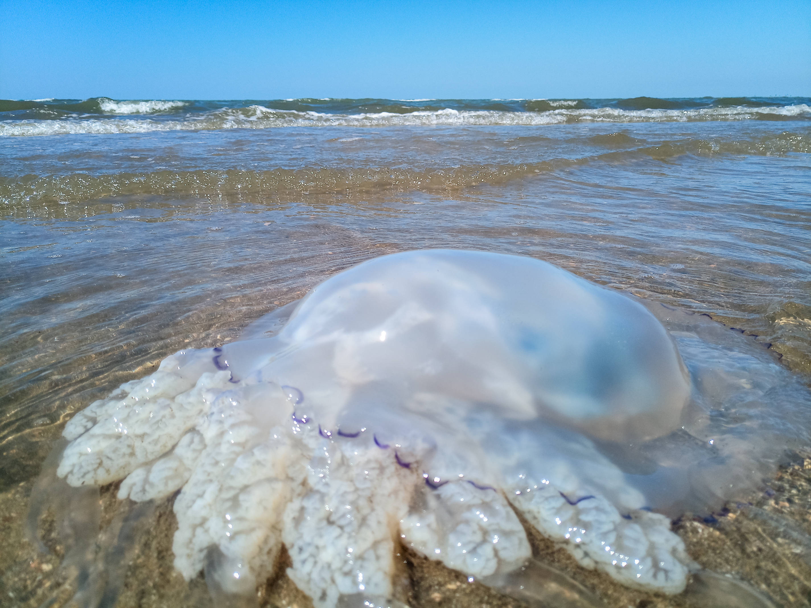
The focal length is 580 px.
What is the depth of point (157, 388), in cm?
39.1
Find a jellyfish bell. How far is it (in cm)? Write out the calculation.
Pixel: (487, 341)
Endpoints: (224, 348), (685, 370)
Span in pixels = √((685 - 224)² + (370 - 348)²) = 462 px
Physical span ≈ 30.0 cm
Distance from the camera = focal length · physical span / span in pixels = 580 · 30.0 / 462 = 37.7 cm
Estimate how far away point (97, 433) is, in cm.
38.2
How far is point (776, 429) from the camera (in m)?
0.388
